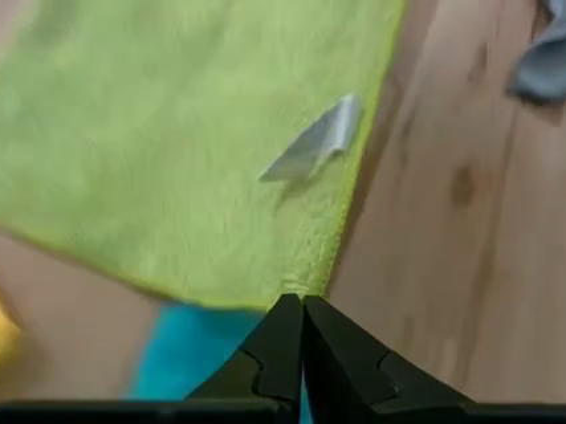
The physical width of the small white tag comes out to 1.0 in.
